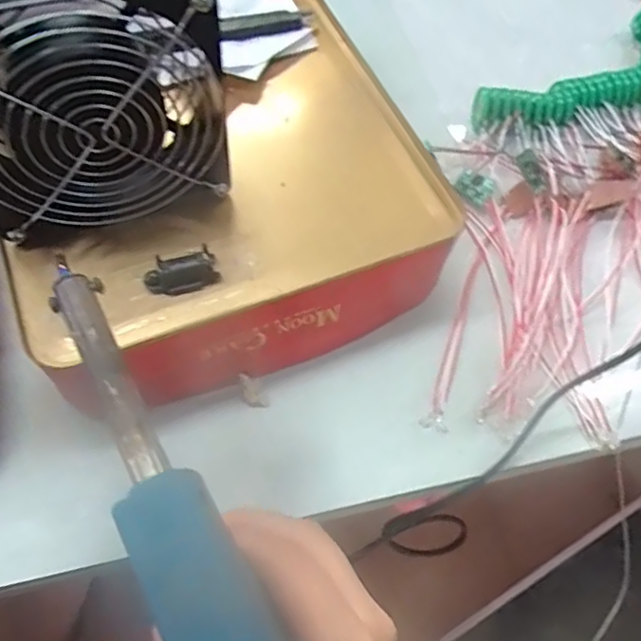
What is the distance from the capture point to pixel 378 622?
8.86 inches

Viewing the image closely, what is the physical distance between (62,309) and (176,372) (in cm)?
10.4

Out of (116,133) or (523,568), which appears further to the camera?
(523,568)

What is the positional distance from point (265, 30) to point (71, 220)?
0.186 m

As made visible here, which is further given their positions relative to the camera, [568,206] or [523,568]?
[523,568]

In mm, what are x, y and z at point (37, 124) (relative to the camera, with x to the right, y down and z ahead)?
(-121, -84, 254)

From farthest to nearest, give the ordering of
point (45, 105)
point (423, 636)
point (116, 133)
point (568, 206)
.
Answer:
point (423, 636) > point (568, 206) > point (116, 133) > point (45, 105)

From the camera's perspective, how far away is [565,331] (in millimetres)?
369

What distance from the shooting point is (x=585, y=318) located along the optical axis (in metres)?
0.377

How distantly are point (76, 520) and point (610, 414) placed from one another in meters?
0.298

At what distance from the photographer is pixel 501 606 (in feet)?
2.977

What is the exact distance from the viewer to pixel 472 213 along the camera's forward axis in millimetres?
410

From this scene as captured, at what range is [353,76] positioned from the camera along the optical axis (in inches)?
15.14

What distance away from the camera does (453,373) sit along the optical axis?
35.8 centimetres

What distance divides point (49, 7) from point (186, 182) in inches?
4.15

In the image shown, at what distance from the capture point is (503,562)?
91.1 centimetres

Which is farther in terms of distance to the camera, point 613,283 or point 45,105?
point 613,283

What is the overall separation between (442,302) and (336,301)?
9.1cm

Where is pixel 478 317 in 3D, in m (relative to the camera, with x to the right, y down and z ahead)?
(0.098, -0.002, 0.374)

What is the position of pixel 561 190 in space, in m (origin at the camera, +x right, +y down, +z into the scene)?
(0.166, -0.089, 0.419)

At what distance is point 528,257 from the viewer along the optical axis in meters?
0.394

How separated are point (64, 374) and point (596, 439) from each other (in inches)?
11.31

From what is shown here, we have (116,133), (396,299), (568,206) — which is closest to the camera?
(116,133)
